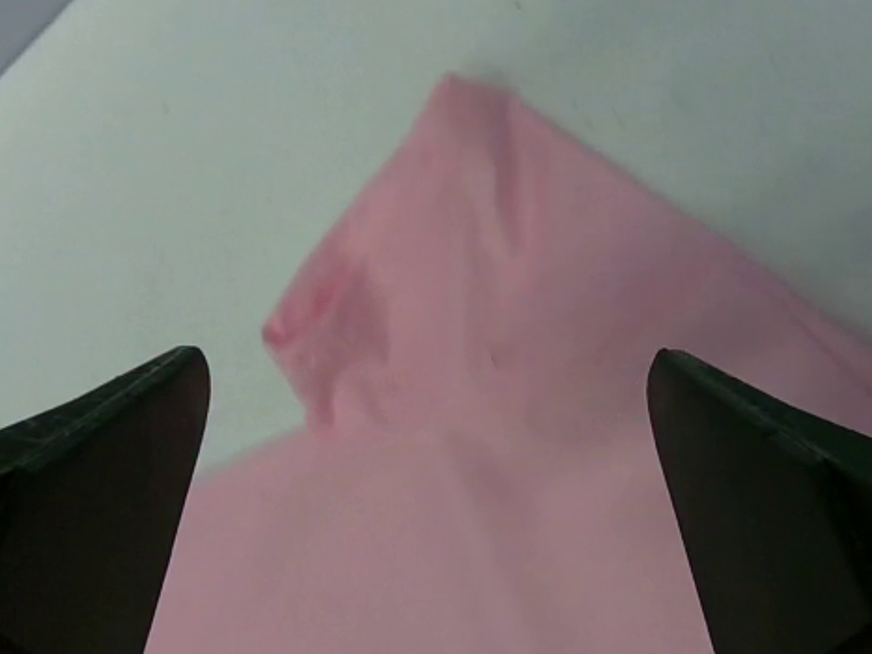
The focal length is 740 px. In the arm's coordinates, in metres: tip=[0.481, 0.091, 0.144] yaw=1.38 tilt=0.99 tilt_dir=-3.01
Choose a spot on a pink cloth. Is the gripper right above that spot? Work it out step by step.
Pink cloth: pixel (458, 544)
Where the gripper would land: (576, 328)
Offset right in the picture ≈ -0.047 m
Offset up in the picture ≈ -0.084 m
Picture right, in the arm's axes = (cos(yaw), sin(yaw)) = (cos(1.38), sin(1.38)) = (0.190, 0.982)
Picture up, in the arm's axes = (-sin(yaw), cos(yaw)) = (-0.982, 0.190)
Move = offset right * picture right + offset up * picture up = -0.047 * (0.190, 0.982) + (-0.084) * (-0.982, 0.190) = (0.074, -0.062) m
Goal = tip + move = (0.481, 0.091) + (0.074, -0.062) = (0.555, 0.029) m
Distance to move = sqrt(0.074^2 + (-0.062)^2) = 0.097 m
Lined up (within 0.02 m)? 0.097 >= 0.02, so no
